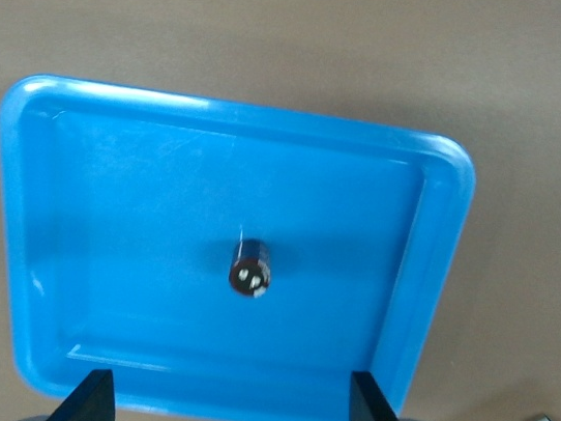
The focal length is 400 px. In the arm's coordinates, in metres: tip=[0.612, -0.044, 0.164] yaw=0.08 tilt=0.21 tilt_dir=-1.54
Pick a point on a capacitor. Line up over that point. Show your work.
Capacitor: pixel (249, 274)
Spot straight below the gripper: (243, 279)
Error right in the image ≈ 0.004 m
Error up in the image ≈ 0.004 m
Image right, in the arm's axes = (cos(yaw), sin(yaw)) = (cos(0.08), sin(0.08)) = (0.997, 0.080)
Image up, in the arm's axes = (-sin(yaw), cos(yaw)) = (-0.080, 0.997)
Move = error right × image right + error up × image up = 0.004 × (0.997, 0.080) + 0.004 × (-0.080, 0.997) = (0.004, 0.004) m
Target = tip + move = (0.612, -0.044) + (0.004, 0.004) = (0.616, -0.040) m
Distance to move = √(0.004² + 0.004²) = 0.006 m
Lined up already (within 0.02 m)? 0.006 < 0.02, so yes
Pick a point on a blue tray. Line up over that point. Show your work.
Blue tray: pixel (135, 188)
Spot straight below the gripper: (243, 279)
Error right in the image ≈ -0.085 m
Error up in the image ≈ 0.057 m
Image right, in the arm's axes = (cos(yaw), sin(yaw)) = (cos(0.08), sin(0.08)) = (0.997, 0.080)
Image up, in the arm's axes = (-sin(yaw), cos(yaw)) = (-0.080, 0.997)
Move = error right × image right + error up × image up = -0.085 × (0.997, 0.080) + 0.057 × (-0.080, 0.997) = (-0.089, 0.050) m
Target = tip + move = (0.612, -0.044) + (-0.089, 0.050) = (0.523, 0.006) m
Distance to move = √((-0.089)² + 0.050²) = 0.102 m
Lined up already (within 0.02 m)? 0.102 ≥ 0.02, so no
